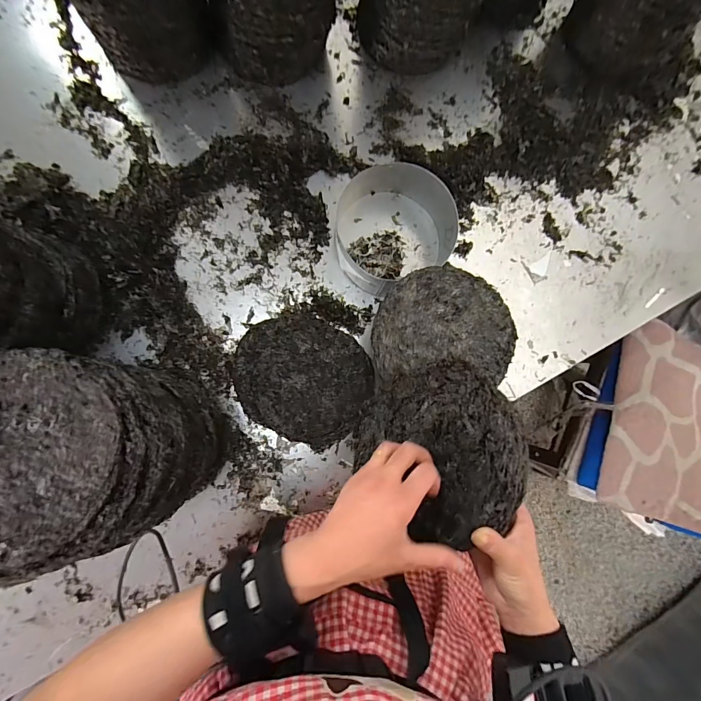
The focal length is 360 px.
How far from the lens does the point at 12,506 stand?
12.59 inches

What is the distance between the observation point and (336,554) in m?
0.308

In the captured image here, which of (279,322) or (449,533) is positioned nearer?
(449,533)

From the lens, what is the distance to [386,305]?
1.660 feet

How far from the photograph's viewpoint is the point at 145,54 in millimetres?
582

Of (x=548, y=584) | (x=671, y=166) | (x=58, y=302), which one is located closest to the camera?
(x=58, y=302)

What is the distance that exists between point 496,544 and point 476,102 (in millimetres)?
777

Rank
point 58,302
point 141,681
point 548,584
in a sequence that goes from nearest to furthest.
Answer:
point 141,681 → point 58,302 → point 548,584

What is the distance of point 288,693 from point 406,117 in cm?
82.2

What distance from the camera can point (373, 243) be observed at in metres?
0.651

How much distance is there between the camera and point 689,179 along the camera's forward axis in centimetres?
73.8

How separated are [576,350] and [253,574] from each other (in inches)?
25.61

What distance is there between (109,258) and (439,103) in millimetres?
669

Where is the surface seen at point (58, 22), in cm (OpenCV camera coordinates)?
(-51.5, -57.9, 63.8)

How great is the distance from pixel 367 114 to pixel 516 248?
1.251 feet

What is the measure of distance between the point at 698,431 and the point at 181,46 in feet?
4.144

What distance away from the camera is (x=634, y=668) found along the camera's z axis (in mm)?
1181

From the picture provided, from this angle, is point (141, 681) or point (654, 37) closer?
point (141, 681)

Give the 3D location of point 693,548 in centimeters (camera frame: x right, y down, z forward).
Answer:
(130.7, 75.4, 137.5)

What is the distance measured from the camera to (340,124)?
680mm

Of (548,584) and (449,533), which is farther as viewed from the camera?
(548,584)

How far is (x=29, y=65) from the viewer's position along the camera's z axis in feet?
2.052

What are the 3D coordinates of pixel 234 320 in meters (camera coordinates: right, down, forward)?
(-0.199, -0.051, 0.621)
